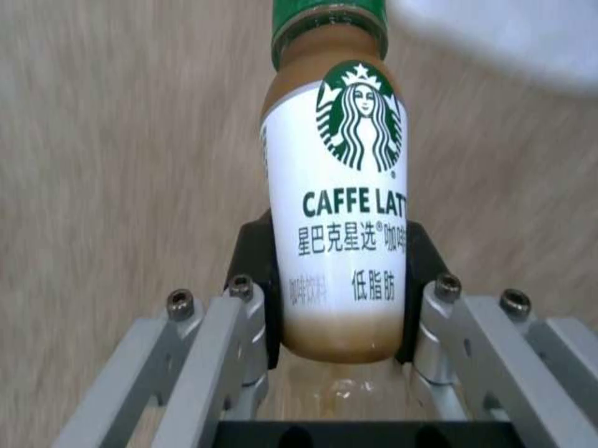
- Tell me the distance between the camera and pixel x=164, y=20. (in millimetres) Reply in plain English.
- From the look of it, pixel x=164, y=20 is 298 mm from the camera.
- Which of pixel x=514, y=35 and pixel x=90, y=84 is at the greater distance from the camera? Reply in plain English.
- Of pixel x=514, y=35 and pixel x=90, y=84, the one farther from the camera is pixel x=514, y=35.
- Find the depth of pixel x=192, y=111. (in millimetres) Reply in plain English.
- The distance from the camera to pixel x=192, y=111 is 278 mm.
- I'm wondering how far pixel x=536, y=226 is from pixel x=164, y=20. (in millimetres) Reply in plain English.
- A string stretched from pixel x=164, y=20 to pixel x=536, y=226 would measure 391 mm.
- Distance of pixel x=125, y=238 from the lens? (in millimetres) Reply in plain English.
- In camera coordinates, pixel x=125, y=238 has a depth of 245 mm.
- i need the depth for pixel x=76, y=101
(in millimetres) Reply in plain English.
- The depth of pixel x=76, y=101 is 268 mm.
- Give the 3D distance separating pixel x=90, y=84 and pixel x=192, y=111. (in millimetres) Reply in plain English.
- distance from pixel x=90, y=84 to pixel x=192, y=111 is roughly 91 mm
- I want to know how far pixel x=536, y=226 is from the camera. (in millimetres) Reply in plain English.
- Pixel x=536, y=226 sits 291 mm from the camera.
